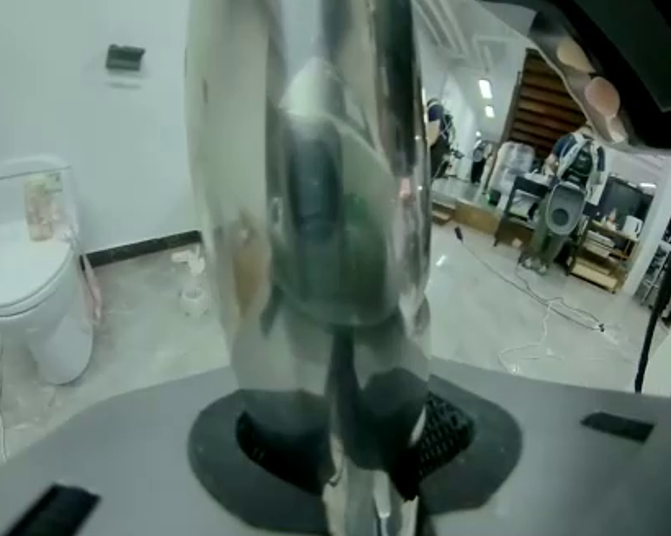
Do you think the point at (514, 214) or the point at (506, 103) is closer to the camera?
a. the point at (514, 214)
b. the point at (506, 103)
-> a
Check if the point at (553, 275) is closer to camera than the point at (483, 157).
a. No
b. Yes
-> b
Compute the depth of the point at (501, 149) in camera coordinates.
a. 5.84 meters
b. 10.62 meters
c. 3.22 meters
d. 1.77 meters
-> c
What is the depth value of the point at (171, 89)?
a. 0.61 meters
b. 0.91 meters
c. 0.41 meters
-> b
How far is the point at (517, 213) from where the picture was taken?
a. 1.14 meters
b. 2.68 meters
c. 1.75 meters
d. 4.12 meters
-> b
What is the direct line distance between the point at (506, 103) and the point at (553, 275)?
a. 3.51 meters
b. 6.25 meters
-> a
